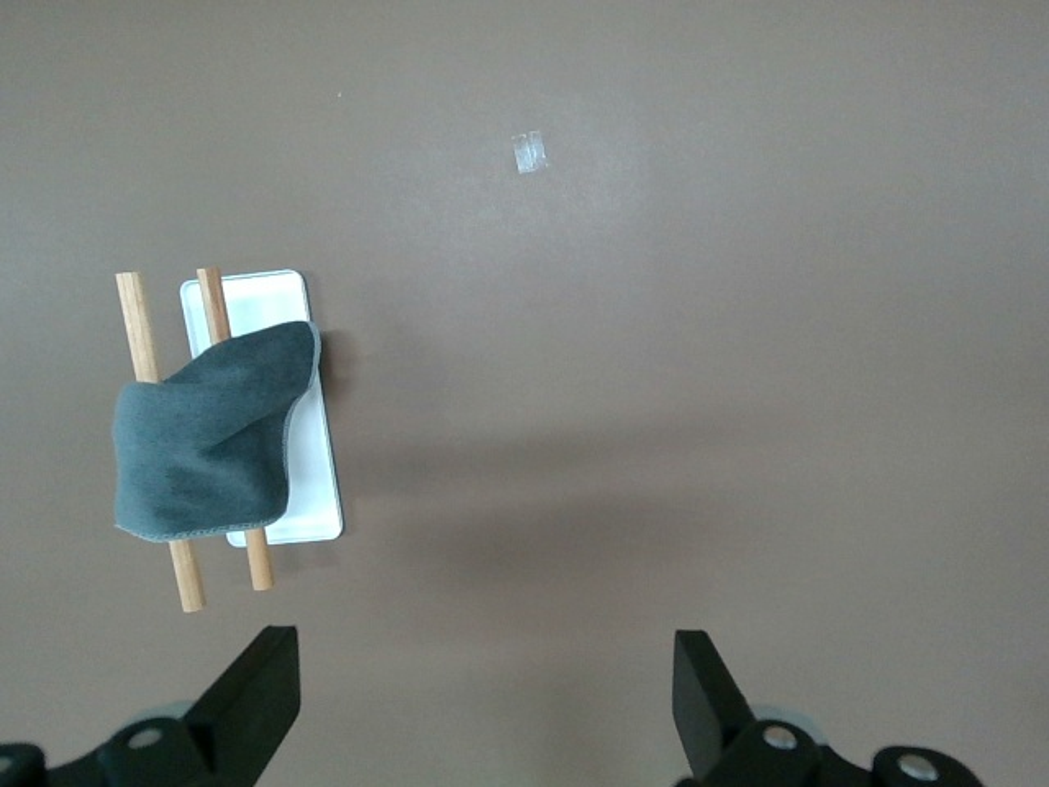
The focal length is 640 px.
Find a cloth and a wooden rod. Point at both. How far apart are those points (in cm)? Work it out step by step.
Cloth: at (199, 435), depth ≈ 42.6 cm
Wooden rod: at (128, 282), depth ≈ 41.7 cm
Difference across the image ≈ 11.0 cm
Depth difference = 42.6 - 41.7 = 0.9 cm
Total distance = √(difference across the image² + depth difference²) = √(11.0² + 0.9²) = 11.0 cm
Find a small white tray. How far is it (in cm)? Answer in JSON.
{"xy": [259, 299], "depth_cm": 54.1}
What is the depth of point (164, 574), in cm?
59.0
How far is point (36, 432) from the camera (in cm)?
57.0
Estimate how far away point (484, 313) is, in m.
0.541
